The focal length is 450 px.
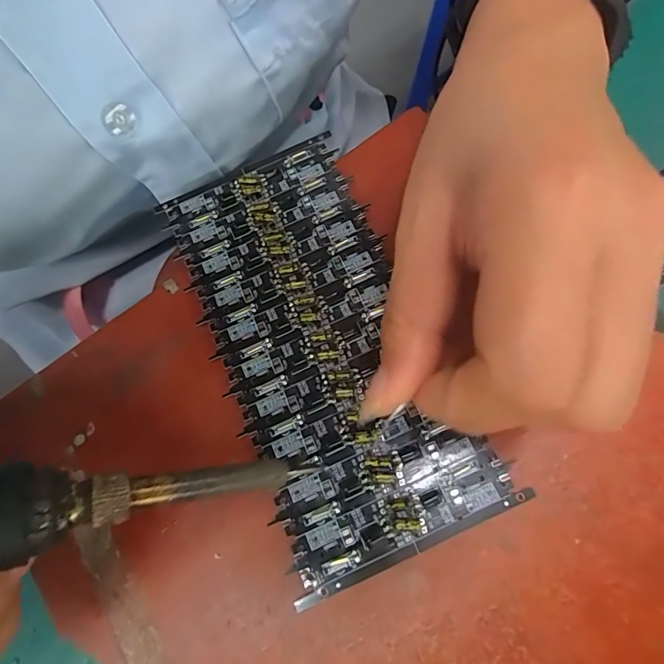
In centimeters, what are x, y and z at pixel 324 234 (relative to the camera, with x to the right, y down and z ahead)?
(-0.3, -4.0, 18.2)

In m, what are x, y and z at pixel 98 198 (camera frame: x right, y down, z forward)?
(-0.098, -0.056, 0.187)

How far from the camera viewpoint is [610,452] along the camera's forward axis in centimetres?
14.9

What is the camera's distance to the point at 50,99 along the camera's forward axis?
6.17 inches

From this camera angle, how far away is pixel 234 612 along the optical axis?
0.477ft

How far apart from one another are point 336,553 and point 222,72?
17.8cm

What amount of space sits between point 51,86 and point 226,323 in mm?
102

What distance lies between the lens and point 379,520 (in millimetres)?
146

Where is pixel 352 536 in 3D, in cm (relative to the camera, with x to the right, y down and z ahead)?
(0.7, 6.6, 14.5)

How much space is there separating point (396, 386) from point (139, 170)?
5.61 inches

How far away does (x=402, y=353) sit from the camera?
0.402 feet

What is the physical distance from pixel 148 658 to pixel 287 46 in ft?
0.741

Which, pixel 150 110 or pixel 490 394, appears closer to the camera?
pixel 490 394

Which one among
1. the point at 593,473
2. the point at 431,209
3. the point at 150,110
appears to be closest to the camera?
the point at 431,209

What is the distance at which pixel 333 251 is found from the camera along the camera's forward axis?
18.0cm

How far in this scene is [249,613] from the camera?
5.69 inches

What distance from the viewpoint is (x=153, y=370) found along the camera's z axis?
0.174 m

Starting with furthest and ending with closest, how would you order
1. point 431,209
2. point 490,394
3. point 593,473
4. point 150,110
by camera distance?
point 150,110 → point 593,473 → point 431,209 → point 490,394

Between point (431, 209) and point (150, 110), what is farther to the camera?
point (150, 110)

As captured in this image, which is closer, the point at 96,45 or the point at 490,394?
the point at 490,394

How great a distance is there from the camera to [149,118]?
6.69 inches

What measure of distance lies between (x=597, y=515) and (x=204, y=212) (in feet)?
0.606

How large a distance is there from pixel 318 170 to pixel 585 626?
0.187m
